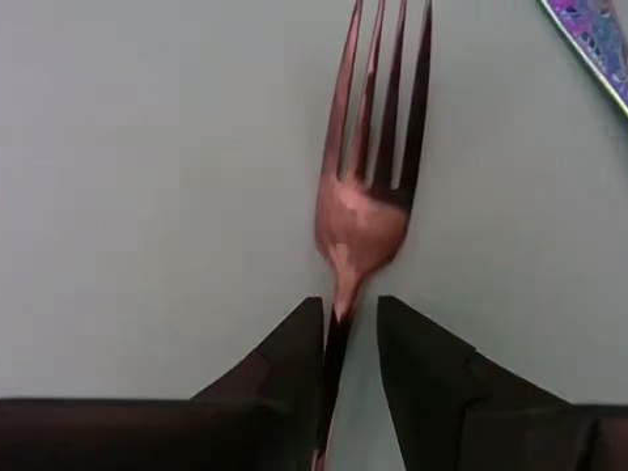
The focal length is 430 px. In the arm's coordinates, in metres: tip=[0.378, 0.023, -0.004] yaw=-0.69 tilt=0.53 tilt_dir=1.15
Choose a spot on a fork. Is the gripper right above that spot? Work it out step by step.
Fork: pixel (364, 209)
Where the gripper would land: (347, 313)
Offset right in the picture ≈ 0.005 m
Offset up in the picture ≈ 0.026 m
Picture right, in the arm's axes = (cos(yaw), sin(yaw)) = (cos(-0.69), sin(-0.69)) = (0.771, -0.637)
Picture up, in the arm's axes = (-sin(yaw), cos(yaw)) = (0.637, 0.771)
Move = offset right * picture right + offset up * picture up = 0.005 * (0.771, -0.637) + 0.026 * (0.637, 0.771) = (0.020, 0.017) m
Target = tip + move = (0.378, 0.023) + (0.020, 0.017) = (0.398, 0.040) m
Distance to move = sqrt(0.020^2 + 0.017^2) = 0.026 m
Lined up (within 0.02 m)? 0.026 >= 0.02, so no
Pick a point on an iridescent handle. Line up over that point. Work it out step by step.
Iridescent handle: pixel (585, 18)
Where the gripper would land: (347, 313)
Offset right in the picture ≈ 0.063 m
Offset up in the picture ≈ 0.074 m
Picture right, in the arm's axes = (cos(yaw), sin(yaw)) = (cos(-0.69), sin(-0.69)) = (0.771, -0.637)
Picture up, in the arm's axes = (-sin(yaw), cos(yaw)) = (0.637, 0.771)
Move = offset right * picture right + offset up * picture up = 0.063 * (0.771, -0.637) + 0.074 * (0.637, 0.771) = (0.096, 0.017) m
Target = tip + move = (0.378, 0.023) + (0.096, 0.017) = (0.474, 0.040) m
Distance to move = sqrt(0.096^2 + 0.017^2) = 0.097 m
Lined up to begin with (within 0.02 m)? 0.097 >= 0.02, so no
